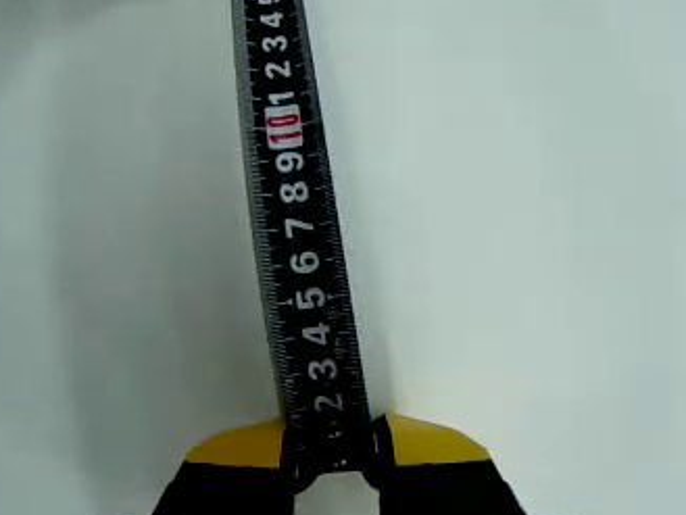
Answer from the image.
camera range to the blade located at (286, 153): 4.6 in
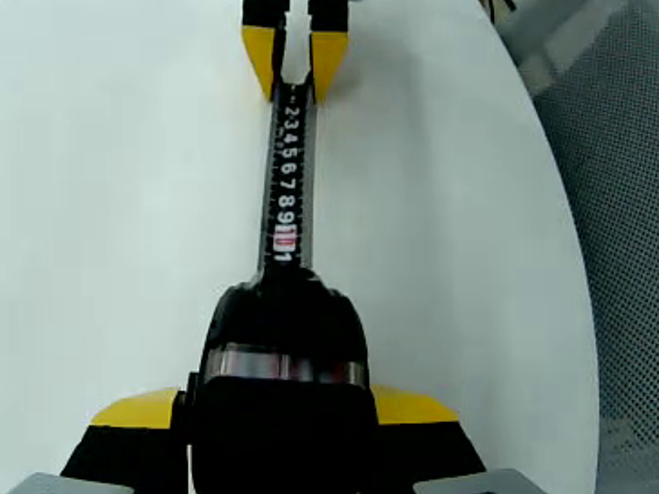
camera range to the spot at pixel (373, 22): 11.5 in
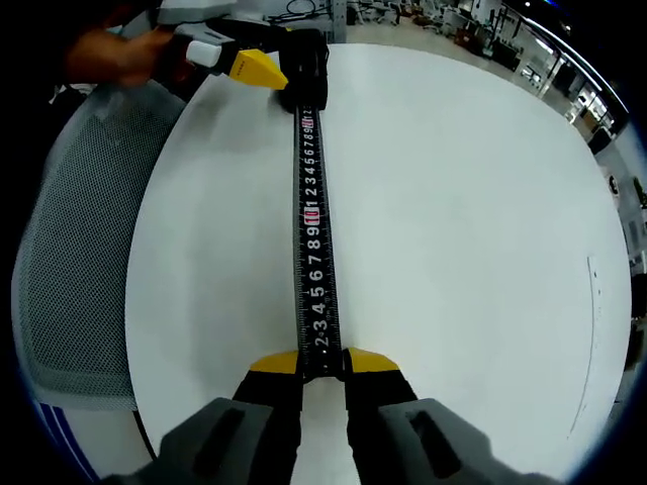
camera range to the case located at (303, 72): 5.7 in
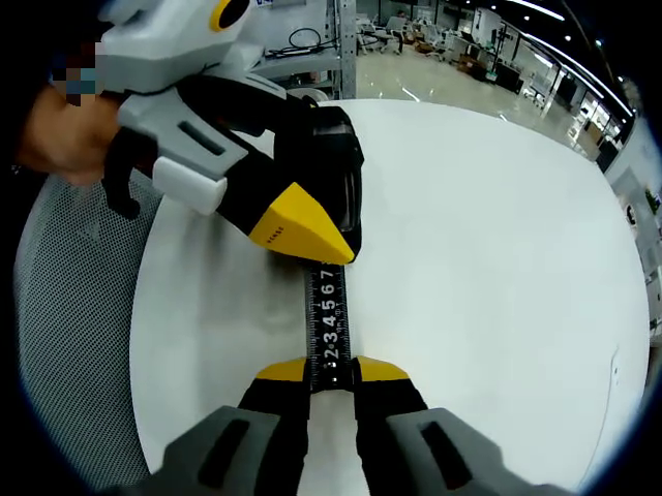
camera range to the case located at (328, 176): 3.8 in
